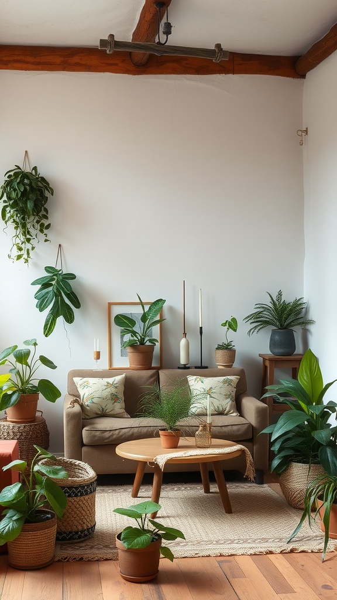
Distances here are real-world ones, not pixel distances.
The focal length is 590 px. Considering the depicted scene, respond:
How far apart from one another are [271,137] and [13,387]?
3128mm

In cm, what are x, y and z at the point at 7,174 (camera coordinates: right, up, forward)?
(-137, 106, 505)

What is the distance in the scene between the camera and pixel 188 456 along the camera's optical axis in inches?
140

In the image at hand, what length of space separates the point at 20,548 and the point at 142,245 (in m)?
2.89

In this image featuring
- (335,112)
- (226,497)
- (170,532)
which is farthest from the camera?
(335,112)

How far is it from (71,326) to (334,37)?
3.14 metres

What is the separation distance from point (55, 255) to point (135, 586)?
302cm

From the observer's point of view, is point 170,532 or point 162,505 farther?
point 162,505

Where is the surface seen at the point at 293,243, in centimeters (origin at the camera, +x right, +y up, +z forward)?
(114, 51, 541)

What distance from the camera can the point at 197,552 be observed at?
3.14 meters

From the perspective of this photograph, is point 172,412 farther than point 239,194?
No

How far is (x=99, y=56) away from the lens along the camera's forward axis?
201 inches

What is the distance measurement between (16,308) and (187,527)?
248 centimetres

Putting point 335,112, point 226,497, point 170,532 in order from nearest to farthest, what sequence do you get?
point 170,532 < point 226,497 < point 335,112

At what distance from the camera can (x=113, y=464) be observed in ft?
14.0

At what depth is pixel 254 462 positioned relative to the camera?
4.36 m

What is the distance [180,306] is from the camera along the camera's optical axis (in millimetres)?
5266

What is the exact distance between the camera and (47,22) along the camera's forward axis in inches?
180

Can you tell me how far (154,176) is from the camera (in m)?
5.24

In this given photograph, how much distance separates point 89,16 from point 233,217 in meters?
2.02

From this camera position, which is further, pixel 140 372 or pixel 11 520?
pixel 140 372

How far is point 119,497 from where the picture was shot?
405cm

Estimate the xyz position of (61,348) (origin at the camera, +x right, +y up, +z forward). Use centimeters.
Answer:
(-92, -42, 512)
